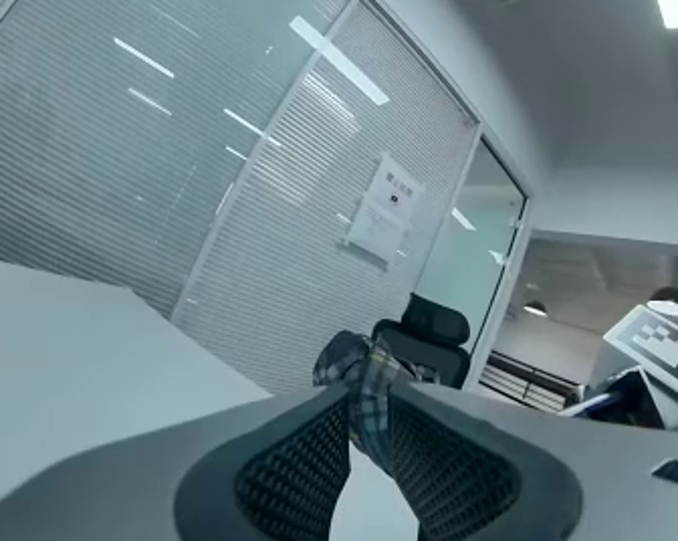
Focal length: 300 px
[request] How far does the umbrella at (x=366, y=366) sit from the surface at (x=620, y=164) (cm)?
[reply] Approximately 298.1 cm
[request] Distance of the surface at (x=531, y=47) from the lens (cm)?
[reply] Approximately 193.3 cm
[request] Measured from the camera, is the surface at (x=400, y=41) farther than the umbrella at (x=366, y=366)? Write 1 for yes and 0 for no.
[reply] 1
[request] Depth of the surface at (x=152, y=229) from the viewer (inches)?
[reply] Approximately 37.6 in
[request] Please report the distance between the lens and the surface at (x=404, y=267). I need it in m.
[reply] Approximately 1.601 m
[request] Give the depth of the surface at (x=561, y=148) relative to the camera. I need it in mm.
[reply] Approximately 2305 mm
